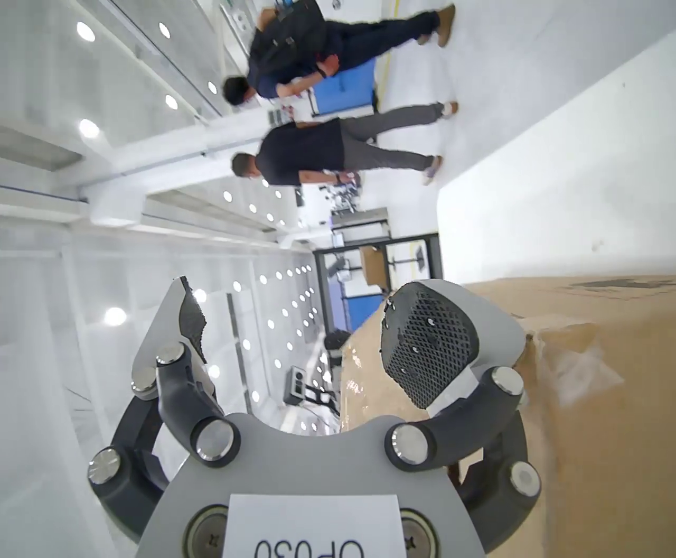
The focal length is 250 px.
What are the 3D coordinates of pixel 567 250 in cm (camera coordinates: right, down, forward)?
(23.7, -1.9, 22.8)

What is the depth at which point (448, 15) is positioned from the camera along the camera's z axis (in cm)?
139.6

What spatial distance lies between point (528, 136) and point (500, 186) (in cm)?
7.9

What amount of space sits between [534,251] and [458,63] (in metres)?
1.89

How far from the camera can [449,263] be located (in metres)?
0.55

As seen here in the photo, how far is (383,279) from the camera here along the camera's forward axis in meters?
1.44

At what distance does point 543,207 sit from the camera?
25.1 cm

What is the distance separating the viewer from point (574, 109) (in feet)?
0.63

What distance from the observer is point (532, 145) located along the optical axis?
0.25 m

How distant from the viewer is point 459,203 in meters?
0.46

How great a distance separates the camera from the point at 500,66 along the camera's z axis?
113.8cm

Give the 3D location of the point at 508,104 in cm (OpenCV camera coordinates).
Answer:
(91.2, -82.0, 115.9)

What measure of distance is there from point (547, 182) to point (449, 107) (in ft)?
5.93

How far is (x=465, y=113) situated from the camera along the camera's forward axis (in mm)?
1570

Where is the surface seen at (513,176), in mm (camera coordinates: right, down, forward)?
(230, -115, 293)
